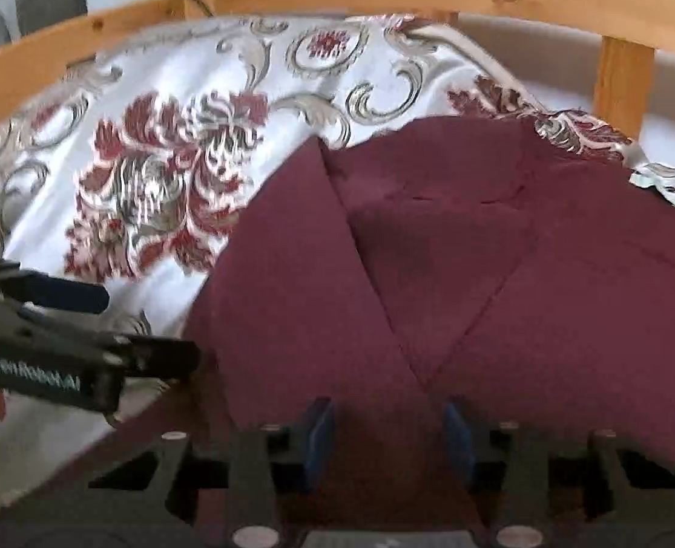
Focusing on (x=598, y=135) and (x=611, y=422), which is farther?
(x=598, y=135)

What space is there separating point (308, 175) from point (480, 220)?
0.115 m

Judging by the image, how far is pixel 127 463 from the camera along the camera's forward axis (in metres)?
0.076

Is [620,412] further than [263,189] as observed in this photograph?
No

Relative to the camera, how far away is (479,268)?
222mm

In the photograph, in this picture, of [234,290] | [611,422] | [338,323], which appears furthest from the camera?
[234,290]

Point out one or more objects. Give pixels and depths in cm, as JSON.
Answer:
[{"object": "maroon garment", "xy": [534, 291], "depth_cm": 20.3}]

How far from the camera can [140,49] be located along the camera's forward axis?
0.371 meters

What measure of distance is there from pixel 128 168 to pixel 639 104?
1.344ft

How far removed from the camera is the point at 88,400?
0.133 metres

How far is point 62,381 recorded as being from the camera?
0.128m

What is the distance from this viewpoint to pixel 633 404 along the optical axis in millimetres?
151

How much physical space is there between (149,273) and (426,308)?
18.9 centimetres

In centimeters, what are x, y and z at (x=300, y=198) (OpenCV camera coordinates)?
(-2.3, -4.7, 27.5)

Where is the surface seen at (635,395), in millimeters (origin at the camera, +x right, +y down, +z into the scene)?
(124, 50, 153)

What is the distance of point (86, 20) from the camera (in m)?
0.440

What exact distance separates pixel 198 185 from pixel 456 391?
23.9 cm

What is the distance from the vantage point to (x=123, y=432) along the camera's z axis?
7.83 inches
